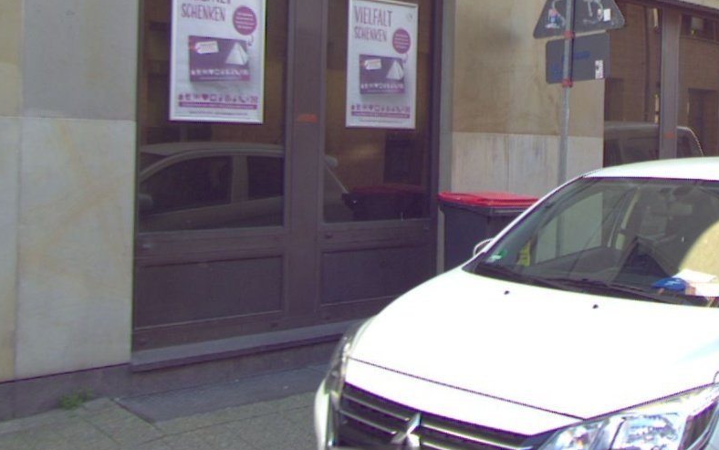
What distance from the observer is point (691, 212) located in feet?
14.9

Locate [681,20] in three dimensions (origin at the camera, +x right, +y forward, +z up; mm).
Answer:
(3135, 8472, 1908)

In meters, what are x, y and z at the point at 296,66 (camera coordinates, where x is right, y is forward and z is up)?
(-0.40, 5.81, 0.98)

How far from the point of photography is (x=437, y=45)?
21.4 ft

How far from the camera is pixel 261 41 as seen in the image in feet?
18.6

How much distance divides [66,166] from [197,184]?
46.1 inches

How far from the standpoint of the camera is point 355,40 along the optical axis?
611cm

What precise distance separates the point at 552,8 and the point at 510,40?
0.40 meters

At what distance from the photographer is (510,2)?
6.82m

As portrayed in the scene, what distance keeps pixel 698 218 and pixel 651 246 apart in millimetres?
337

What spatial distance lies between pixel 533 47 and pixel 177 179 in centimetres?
306

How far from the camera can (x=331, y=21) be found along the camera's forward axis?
19.5 ft

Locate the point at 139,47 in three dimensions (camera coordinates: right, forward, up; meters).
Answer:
(-1.23, 5.15, 0.97)

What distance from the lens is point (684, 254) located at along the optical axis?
4599 millimetres

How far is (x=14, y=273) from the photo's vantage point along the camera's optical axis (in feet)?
15.5

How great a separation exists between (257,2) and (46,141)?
157cm

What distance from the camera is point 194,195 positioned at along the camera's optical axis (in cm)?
579

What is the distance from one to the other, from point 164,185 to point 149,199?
0.14 metres
